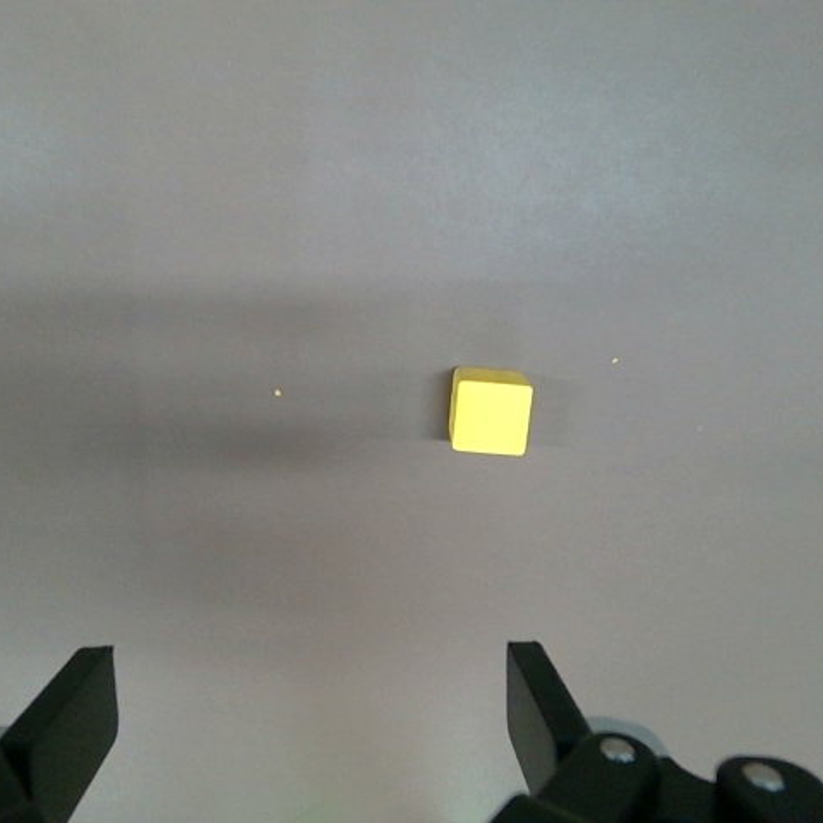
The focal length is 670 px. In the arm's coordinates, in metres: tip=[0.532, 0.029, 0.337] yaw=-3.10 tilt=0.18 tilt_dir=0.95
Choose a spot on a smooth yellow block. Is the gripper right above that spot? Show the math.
Smooth yellow block: at (491, 398)
Where the gripper would land: (386, 377)
Error right in the image ~ 0.073 m
Error up in the image ~ -0.004 m
Image right, in the arm's axes = (cos(yaw), sin(yaw)) = (cos(-3.10), sin(-3.10)) = (-0.999, -0.042)
Image up, in the arm's axes = (-sin(yaw), cos(yaw)) = (0.042, -0.999)
Move = error right * image right + error up * image up = 0.073 * (-0.999, -0.042) + (-0.004) * (0.042, -0.999) = (-0.073, 0.001) m
Goal = tip + move = (0.532, 0.029) + (-0.073, 0.001) = (0.459, 0.030) m
Length of the move = sqrt((-0.073)**2 + 0.001**2) = 0.073 m
Lined up (within 0.02 m)? 0.073 >= 0.02, so no
